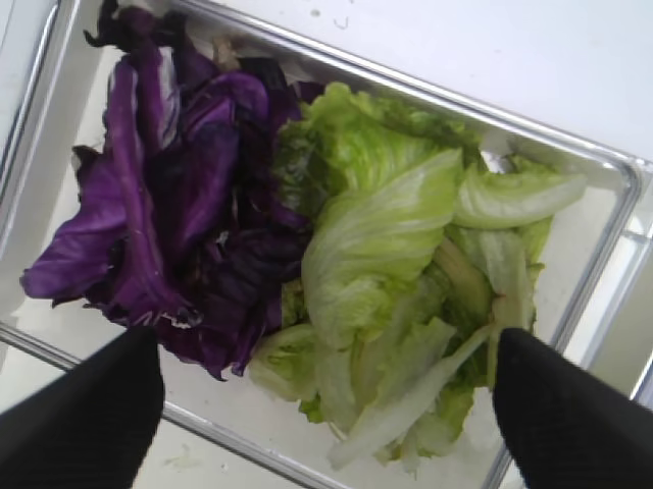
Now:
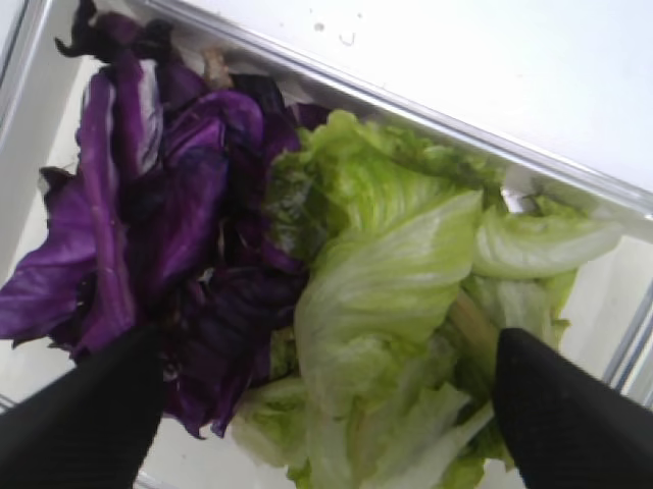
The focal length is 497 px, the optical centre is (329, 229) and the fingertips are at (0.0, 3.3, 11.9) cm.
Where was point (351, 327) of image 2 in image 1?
[351, 270]
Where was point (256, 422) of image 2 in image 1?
[271, 363]
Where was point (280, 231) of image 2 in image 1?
[286, 192]
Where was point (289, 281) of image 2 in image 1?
[295, 239]
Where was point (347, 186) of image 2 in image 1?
[344, 152]
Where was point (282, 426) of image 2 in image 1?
[293, 365]
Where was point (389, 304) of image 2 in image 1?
[382, 248]
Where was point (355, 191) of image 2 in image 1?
[352, 155]
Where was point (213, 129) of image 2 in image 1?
[225, 107]
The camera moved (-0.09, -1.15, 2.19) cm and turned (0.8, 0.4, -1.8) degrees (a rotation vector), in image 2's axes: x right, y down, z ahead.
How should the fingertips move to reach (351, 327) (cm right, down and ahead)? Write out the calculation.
Match in image 1: (351, 270)
Lens distortion: small
Corrected for the turn = (351, 270) rotated by (-0.8, -0.4, 1.8) degrees = (346, 278)
Disparity in y = 278 - 327 = -49 px
Pixels from centre = 278 - 229 = 49 px
Depth = (focal length * move down - pixels from centre * move ahead) / disparity = (497 * (-1.15) - 49 * 2.19) / (-49) = (-571.55 - 107.31) / (-49) = -678.86 / (-49) = 13.9 cm
Right of the camera = (x - centre x) * depth / focal length = (351 - 329) * 13.9 / 497 = 0.6 cm
Down from the camera = (y - centre y) * depth / focal length = (327 - 229) * 13.9 / 497 = 2.7 cm
From the fingertips = (right, down, depth) - fingertips = (0.6, 2.7, 13.9) - (0.0, 3.3, 11.9) = (0.6, -0.6, 2.0) cm
Would the fingertips close on that exact spot? no
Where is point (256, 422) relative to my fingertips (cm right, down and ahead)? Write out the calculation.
Match in image 1: (271, 363)
Lens distortion: small
Corrected for the turn = (271, 363) rotated by (-0.8, -0.4, 1.8) degrees = (263, 369)
Disparity in y = 369 - 422 = -53 px
Pixels from centre = 369 - 229 = 140 px
Depth = (focal length * move down - pixels from centre * move ahead) / disparity = (497 * (-1.15) - 140 * 2.19) / (-53) = (-571.55 - 306.6) / (-53) = -878.15 / (-53) = 16.6 cm
Right of the camera = (x - centre x) * depth / focal length = (256 - 329) * 16.6 / 497 = -2.4 cm
Down from the camera = (y - centre y) * depth / focal length = (422 - 229) * 16.6 / 497 = 6.4 cm
From the fingertips = (right, down, depth) - fingertips = (-2.4, 6.4, 16.6) - (0.0, 3.3, 11.9) = (-2.4, 3.1, 4.7) cm
Would the fingertips close on that exact spot? no
